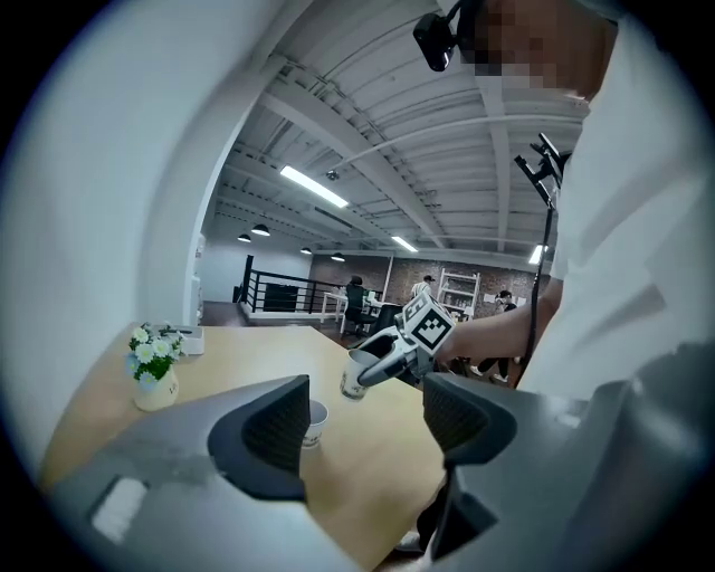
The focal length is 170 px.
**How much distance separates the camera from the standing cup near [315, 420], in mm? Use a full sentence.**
The camera sees the standing cup near [315, 420] at a depth of 291 mm.

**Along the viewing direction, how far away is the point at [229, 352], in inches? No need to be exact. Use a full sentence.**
Seen from the camera, the point at [229, 352] lies at a depth of 21 in.

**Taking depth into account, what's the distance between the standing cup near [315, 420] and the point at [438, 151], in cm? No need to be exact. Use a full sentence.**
The vector from the standing cup near [315, 420] to the point at [438, 151] has a length of 277 cm.

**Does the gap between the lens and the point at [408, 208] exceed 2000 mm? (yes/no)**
yes

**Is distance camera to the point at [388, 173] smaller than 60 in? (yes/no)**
no

